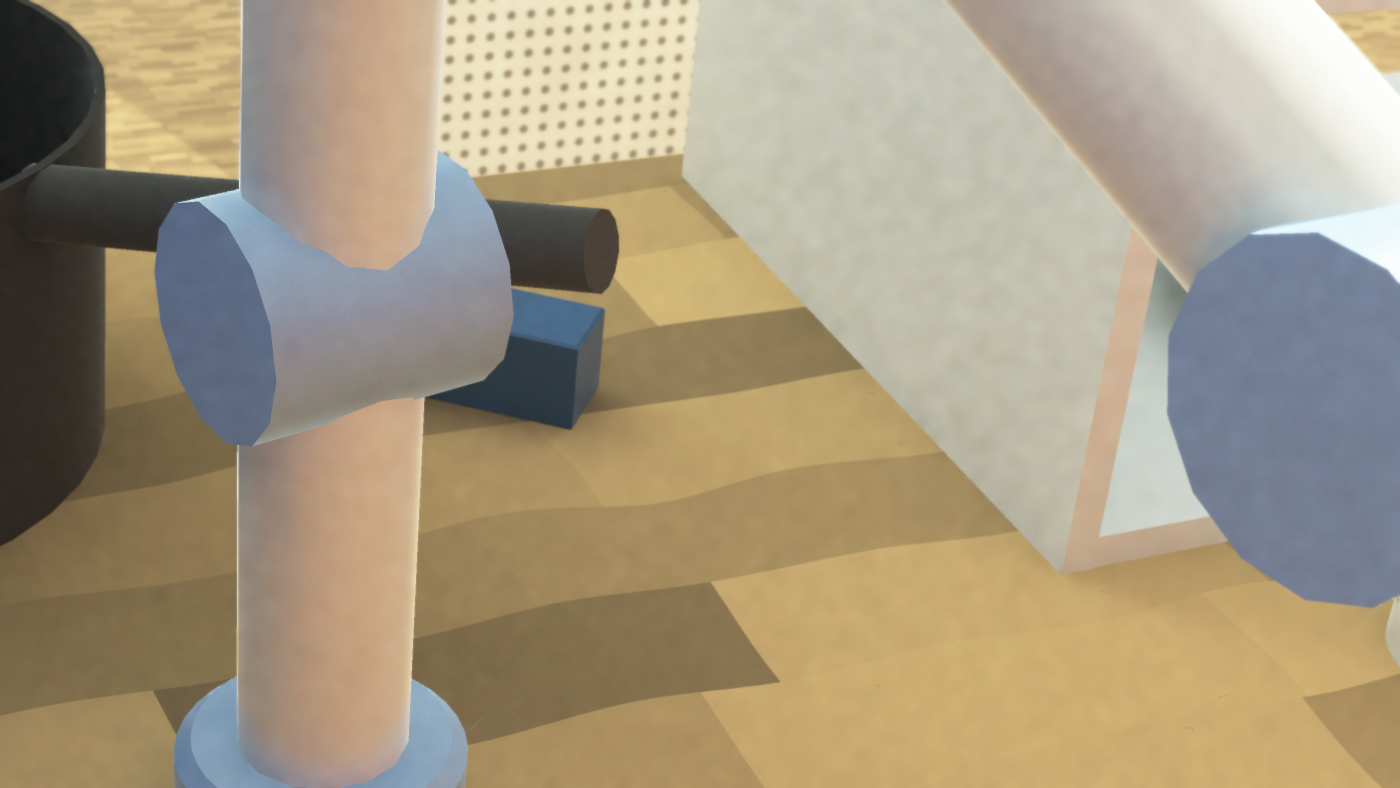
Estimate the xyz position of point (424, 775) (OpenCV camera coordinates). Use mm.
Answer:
(-67, 92, 613)

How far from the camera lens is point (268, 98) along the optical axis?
1.698ft

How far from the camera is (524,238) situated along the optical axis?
0.64 meters

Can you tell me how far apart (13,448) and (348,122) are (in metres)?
0.25

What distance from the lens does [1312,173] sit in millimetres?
358

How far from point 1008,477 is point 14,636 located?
30.5cm

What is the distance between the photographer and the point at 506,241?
2.093ft

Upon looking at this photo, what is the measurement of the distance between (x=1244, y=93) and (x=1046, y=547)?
1.417ft

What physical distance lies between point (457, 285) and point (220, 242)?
5.2 cm

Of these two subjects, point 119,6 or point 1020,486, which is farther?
point 119,6

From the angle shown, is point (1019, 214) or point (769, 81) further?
point (769, 81)

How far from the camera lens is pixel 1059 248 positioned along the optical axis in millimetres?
753

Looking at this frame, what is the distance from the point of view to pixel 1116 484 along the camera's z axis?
0.81 meters

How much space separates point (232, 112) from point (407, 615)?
6.304ft

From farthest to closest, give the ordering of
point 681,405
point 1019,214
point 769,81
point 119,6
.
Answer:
point 119,6, point 769,81, point 681,405, point 1019,214

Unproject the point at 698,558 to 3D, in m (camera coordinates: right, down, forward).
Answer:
(0.000, 0.050, 0.767)

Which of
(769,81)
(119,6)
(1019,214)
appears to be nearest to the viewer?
(1019,214)

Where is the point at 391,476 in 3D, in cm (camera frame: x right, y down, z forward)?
(-6.9, 1.9, 56.9)

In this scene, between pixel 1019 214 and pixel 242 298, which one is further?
pixel 1019 214

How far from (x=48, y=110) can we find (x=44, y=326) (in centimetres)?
10.7

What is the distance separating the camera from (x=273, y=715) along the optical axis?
0.60 meters

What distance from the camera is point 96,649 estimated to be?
70.0cm

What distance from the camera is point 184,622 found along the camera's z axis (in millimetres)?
715
